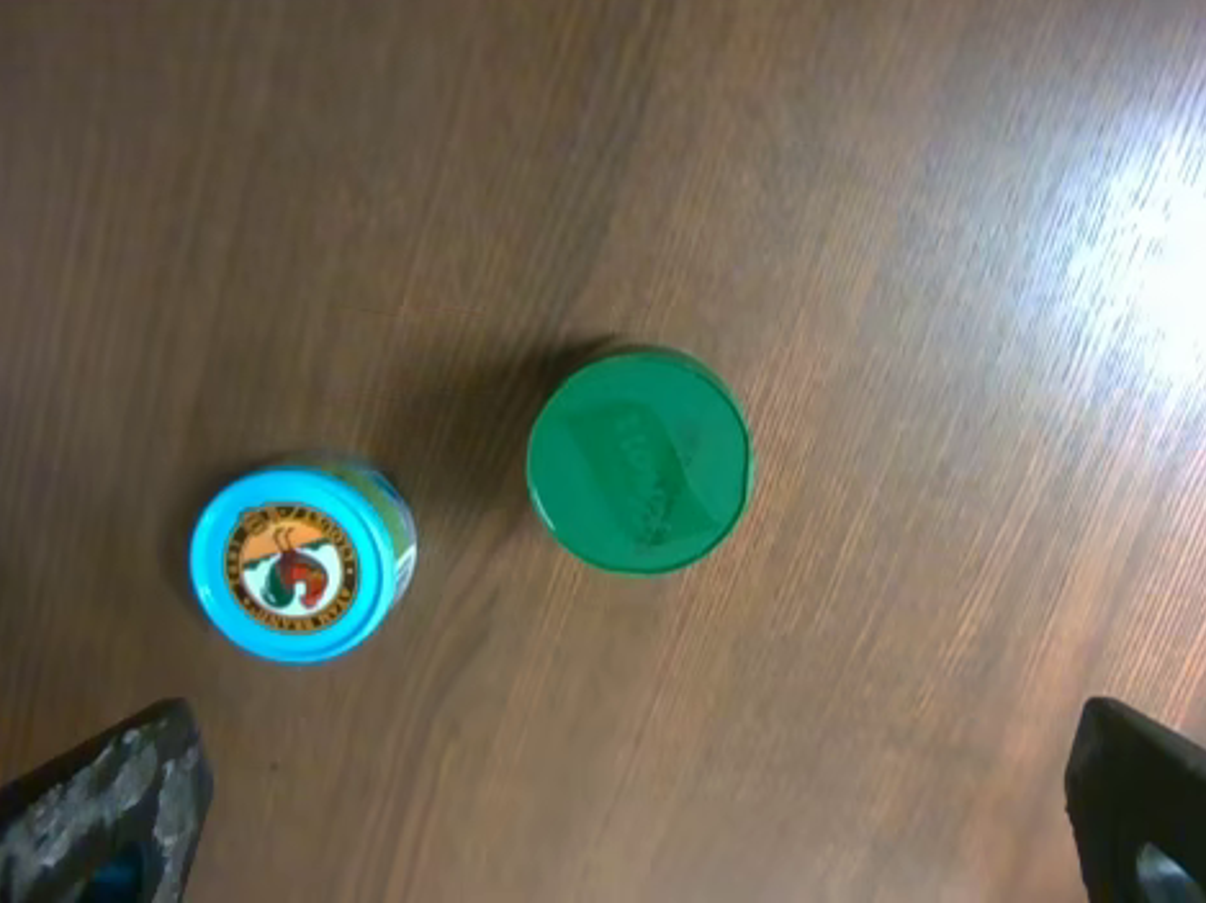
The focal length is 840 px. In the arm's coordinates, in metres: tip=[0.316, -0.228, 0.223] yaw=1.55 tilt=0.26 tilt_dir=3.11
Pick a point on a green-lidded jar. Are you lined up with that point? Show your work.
Green-lidded jar: at (641, 451)
Spot straight below the gripper: (644, 474)
Offset right in the picture ≈ 0.000 m
Offset up in the picture ≈ 0.006 m
Picture right, in the arm's axes = (cos(yaw), sin(yaw)) = (cos(1.55), sin(1.55)) = (0.021, 1.000)
Picture up, in the arm's axes = (-sin(yaw), cos(yaw)) = (-1.000, 0.021)
Move = offset right × picture right + offset up × picture up = 0.000 × (0.021, 1.000) + 0.006 × (-1.000, 0.021) = (-0.006, 0.000) m
Target = tip + move = (0.316, -0.228) + (-0.006, 0.000) = (0.310, -0.228) m
Length of the move = √((-0.006)² + 0.000²) = 0.006 m
Lined up (within 0.02 m)? 0.006 < 0.02, so yes
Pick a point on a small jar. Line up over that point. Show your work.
Small jar: at (304, 531)
Spot straight below the gripper: (644, 474)
Offset right in the picture ≈ -0.120 m
Offset up in the picture ≈ -0.033 m
Picture right, in the arm's axes = (cos(yaw), sin(yaw)) = (cos(1.55), sin(1.55)) = (0.021, 1.000)
Picture up, in the arm's axes = (-sin(yaw), cos(yaw)) = (-1.000, 0.021)
Move = offset right × picture right + offset up × picture up = -0.120 × (0.021, 1.000) + (-0.033) × (-1.000, 0.021) = (0.030, -0.121) m
Target = tip + move = (0.316, -0.228) + (0.030, -0.121) = (0.346, -0.349) m
Length of the move = √(0.030² + (-0.121)²) = 0.125 m
Lined up already (within 0.02 m)? 0.125 ≥ 0.02, so no
